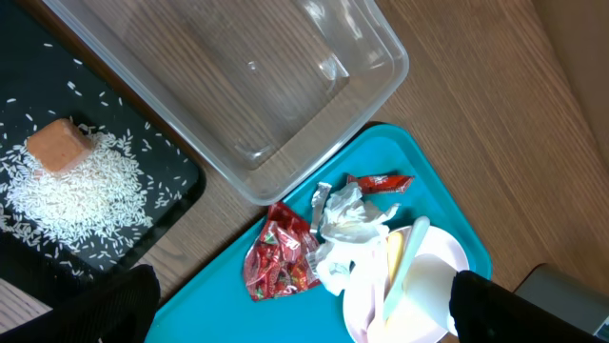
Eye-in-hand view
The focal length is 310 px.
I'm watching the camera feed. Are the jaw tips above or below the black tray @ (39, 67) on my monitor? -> below
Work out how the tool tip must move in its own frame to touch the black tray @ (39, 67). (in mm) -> left by 240 / up by 36 / forward by 218
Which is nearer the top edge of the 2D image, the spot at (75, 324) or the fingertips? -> the fingertips
